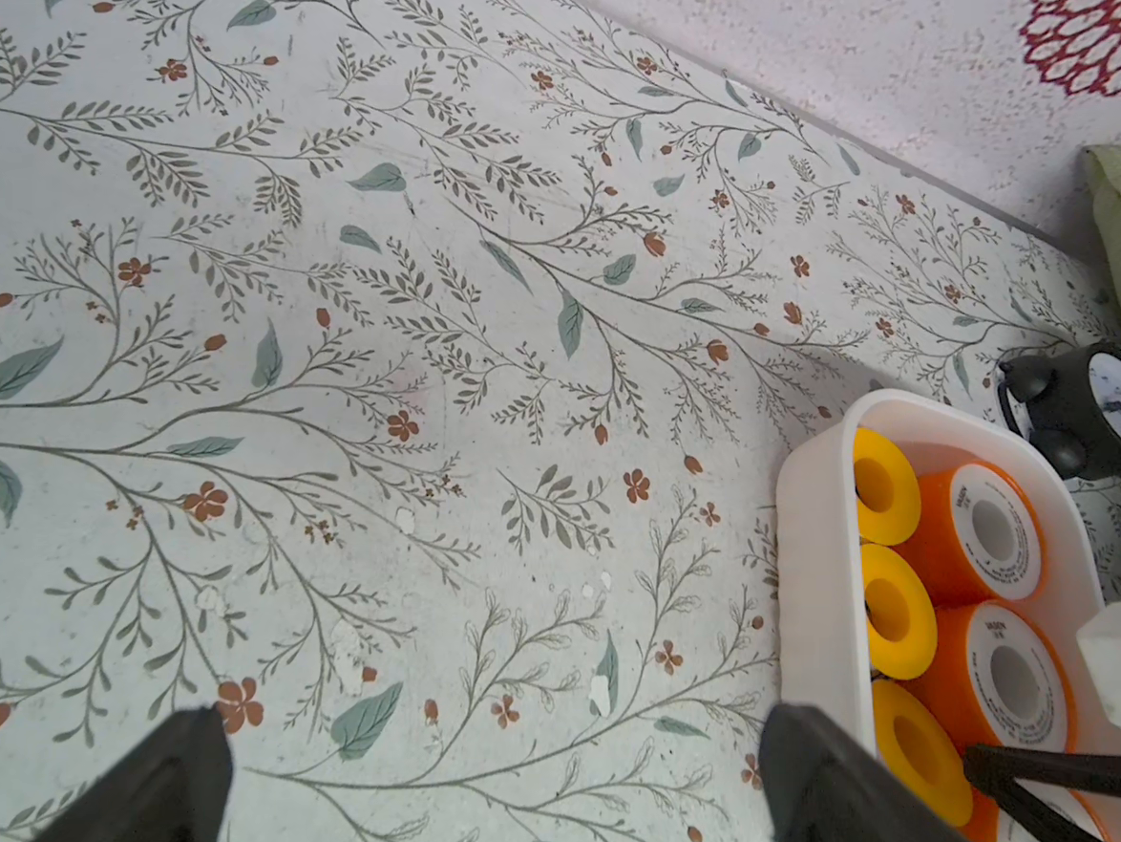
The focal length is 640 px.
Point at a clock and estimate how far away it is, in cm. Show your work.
Pixel: (1101, 429)
Edges: (1074, 348), (1096, 477)
Span in pixels = sqrt((1096 - 1074)^2 + (477 - 348)^2) = 131 px
Actual span: about 8.5 cm
Depth = focal length * actual span / span in pixels = 640 * 8.5 / 131 = 41.5 cm
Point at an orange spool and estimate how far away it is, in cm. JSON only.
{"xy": [973, 549], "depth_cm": 32.9}
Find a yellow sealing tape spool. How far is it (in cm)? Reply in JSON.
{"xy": [884, 473], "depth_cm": 33.7}
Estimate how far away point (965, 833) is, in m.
0.073
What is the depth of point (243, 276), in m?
0.304
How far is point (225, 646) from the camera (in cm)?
24.9
